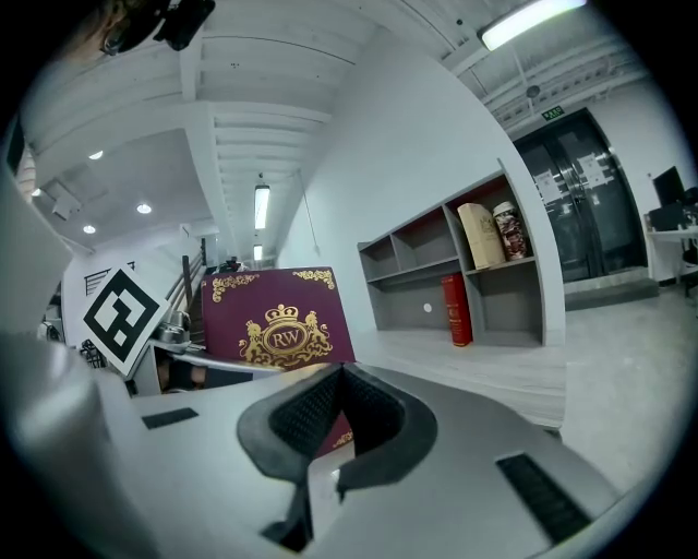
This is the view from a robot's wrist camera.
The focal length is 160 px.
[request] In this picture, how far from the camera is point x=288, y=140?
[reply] About 154.3 centimetres
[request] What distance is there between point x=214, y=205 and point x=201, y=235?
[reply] About 433.9 centimetres
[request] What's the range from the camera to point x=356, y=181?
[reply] About 115.9 centimetres
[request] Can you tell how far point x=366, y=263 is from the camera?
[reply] About 108.1 centimetres
